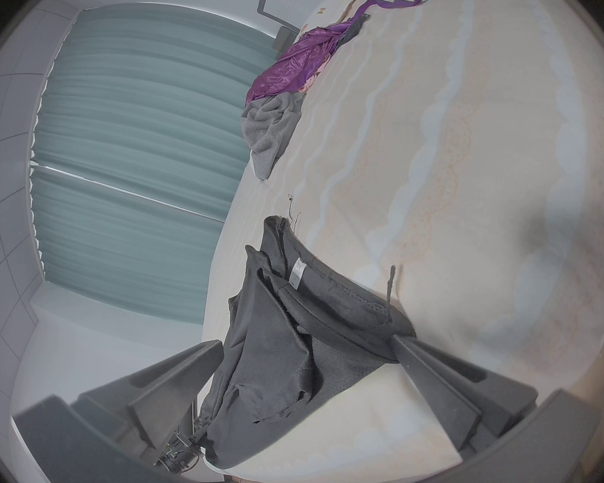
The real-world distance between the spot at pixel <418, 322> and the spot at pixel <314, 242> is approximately 4 inches.
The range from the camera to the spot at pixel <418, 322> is 3 inches.
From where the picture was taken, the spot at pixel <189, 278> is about 74 inches away.
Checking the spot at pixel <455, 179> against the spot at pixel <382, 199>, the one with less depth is the spot at pixel <455, 179>.
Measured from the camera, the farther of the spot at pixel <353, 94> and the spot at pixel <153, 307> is the spot at pixel <153, 307>.
